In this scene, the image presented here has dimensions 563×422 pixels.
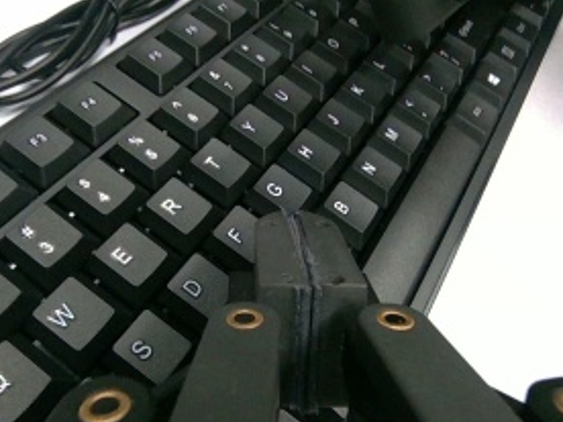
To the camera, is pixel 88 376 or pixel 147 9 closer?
pixel 88 376

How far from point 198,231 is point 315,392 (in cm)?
5.8

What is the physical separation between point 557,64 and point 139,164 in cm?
22.0

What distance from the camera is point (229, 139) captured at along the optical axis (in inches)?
5.48

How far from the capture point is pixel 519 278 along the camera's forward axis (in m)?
0.16

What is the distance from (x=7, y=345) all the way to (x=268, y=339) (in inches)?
2.64

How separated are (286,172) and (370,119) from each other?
4.3 cm

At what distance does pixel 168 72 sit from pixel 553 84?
188 mm

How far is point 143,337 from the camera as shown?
0.10 metres

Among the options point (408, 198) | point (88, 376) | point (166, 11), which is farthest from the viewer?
point (166, 11)

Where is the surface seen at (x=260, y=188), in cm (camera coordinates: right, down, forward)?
(-0.6, -0.6, 12.9)

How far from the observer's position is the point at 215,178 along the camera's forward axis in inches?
4.96

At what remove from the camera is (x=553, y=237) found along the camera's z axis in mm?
174

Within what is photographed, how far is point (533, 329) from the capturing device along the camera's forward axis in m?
0.15

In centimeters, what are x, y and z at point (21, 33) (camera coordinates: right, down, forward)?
(-9.6, -6.5, 15.7)

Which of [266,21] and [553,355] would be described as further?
[266,21]

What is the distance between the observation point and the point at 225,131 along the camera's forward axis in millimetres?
139

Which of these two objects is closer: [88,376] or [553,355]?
[88,376]

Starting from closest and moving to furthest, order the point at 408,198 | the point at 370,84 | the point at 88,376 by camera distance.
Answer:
the point at 88,376, the point at 408,198, the point at 370,84

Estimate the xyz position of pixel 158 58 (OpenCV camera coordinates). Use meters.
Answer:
(-0.040, -0.050, 0.143)

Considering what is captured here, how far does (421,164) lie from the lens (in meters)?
0.15

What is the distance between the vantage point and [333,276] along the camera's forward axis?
0.07 meters
